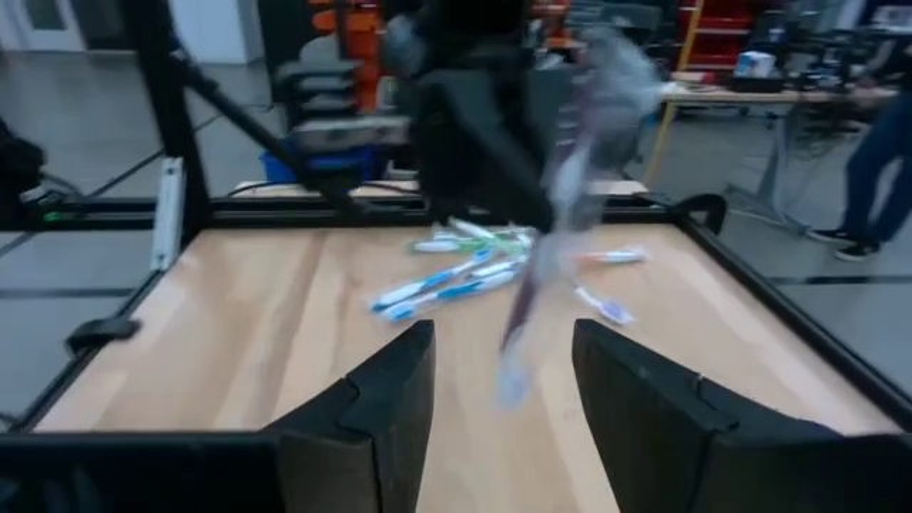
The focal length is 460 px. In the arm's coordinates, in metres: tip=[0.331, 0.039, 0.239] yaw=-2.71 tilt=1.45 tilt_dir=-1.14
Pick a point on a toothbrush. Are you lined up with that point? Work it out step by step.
Toothbrush: pixel (422, 285)
Spot straight below the gripper: below the picture
Offset right in the picture ≈ -0.055 m
Offset up in the picture ≈ 0.385 m
Picture right, in the arm's axes = (cos(yaw), sin(yaw)) = (cos(-2.71), sin(-2.71)) = (-0.908, -0.418)
Picture up, in the arm's axes = (-sin(yaw), cos(yaw)) = (0.418, -0.908)
Move = offset right × picture right + offset up × picture up = -0.055 × (-0.908, -0.418) + 0.385 × (0.418, -0.908) = (0.211, -0.327) m
Goal = tip + move = (0.331, 0.039) + (0.211, -0.327) = (0.542, -0.288) m
Length of the move = √(0.211² + (-0.327)²) = 0.389 m
Lined up (within 0.02 m)? 0.389 ≥ 0.02, so no
